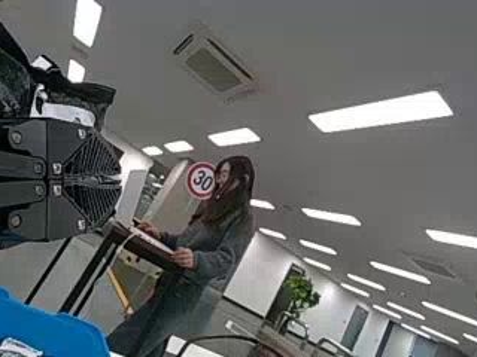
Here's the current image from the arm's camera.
Need to know the nearer one: the spot at (126, 231) or the red-ringed white sign @ (200, 180).
Answer: the spot at (126, 231)
Need to know the nearer one: the spot at (350, 193) or the spot at (198, 66).
Answer: the spot at (198, 66)
Need to know the nearer one: the spot at (447, 182) or the spot at (152, 259).
Answer: the spot at (152, 259)
Report the depth value at the spot at (403, 21). [m]
Answer: 1.96 metres
How far is the spot at (400, 24) from where the picture was taken, in m?
Answer: 1.99 metres
Work out how far the spot at (403, 21) is from the red-ringed white sign @ (200, 180). [m]
Answer: 2.70 metres
Please compute the straight-line distance between the spot at (447, 182) and the spot at (126, 231). [m]
Answer: 3.07 metres
